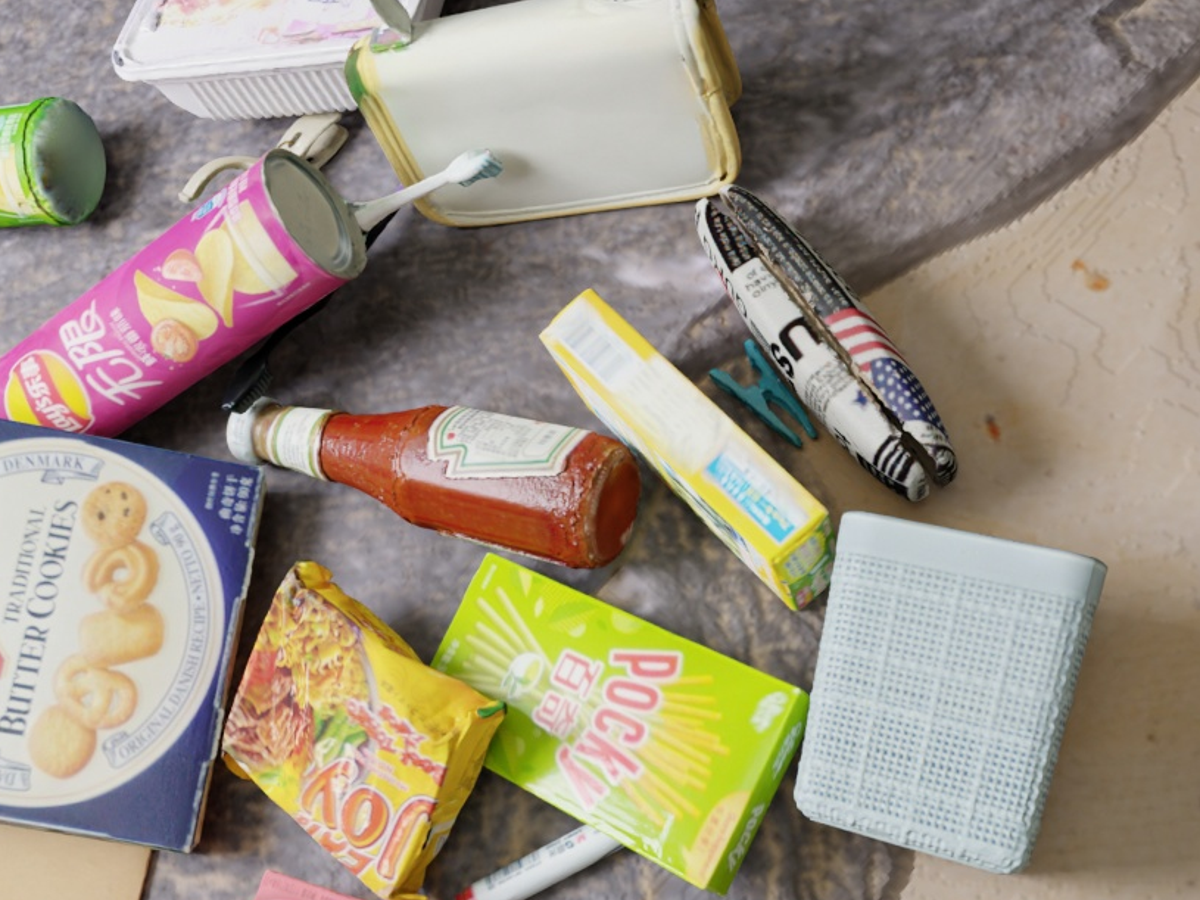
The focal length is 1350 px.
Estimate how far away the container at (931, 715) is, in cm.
49.9
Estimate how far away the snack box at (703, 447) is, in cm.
56.3
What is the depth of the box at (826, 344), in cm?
57.4
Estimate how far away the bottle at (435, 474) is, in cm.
62.5
